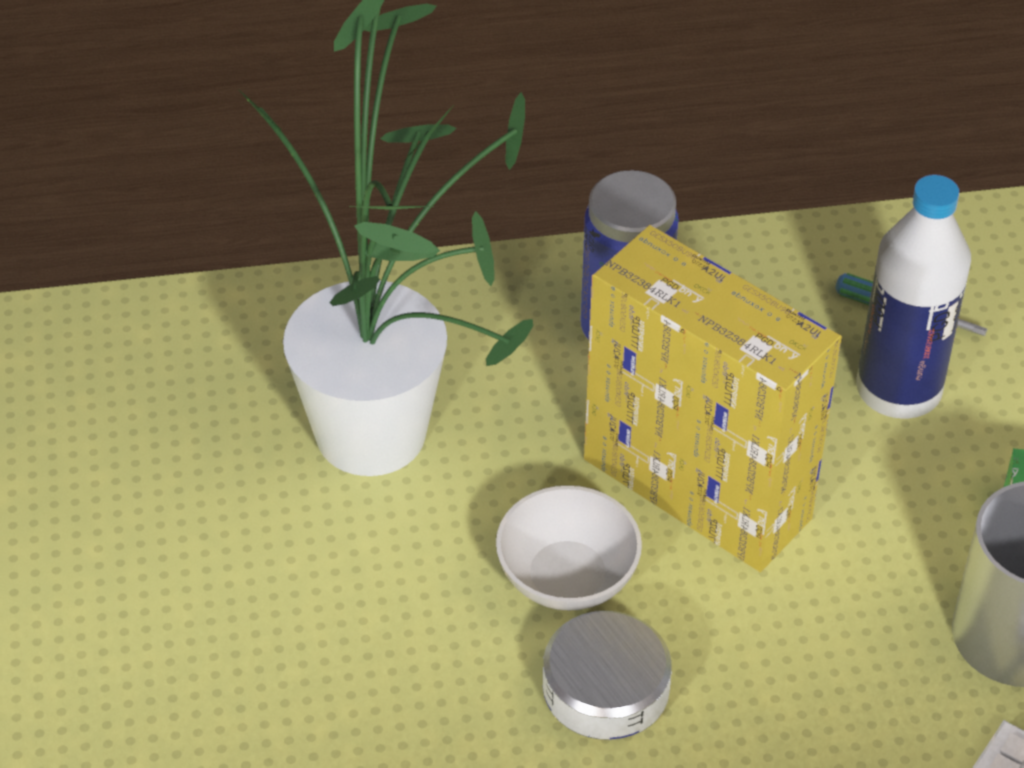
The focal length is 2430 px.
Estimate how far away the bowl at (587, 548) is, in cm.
168.2
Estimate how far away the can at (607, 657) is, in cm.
165.2
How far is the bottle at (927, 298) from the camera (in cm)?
168.2
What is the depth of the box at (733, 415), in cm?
168.1
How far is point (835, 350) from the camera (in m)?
1.584
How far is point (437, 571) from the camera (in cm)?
169.4
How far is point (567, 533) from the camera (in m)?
1.708
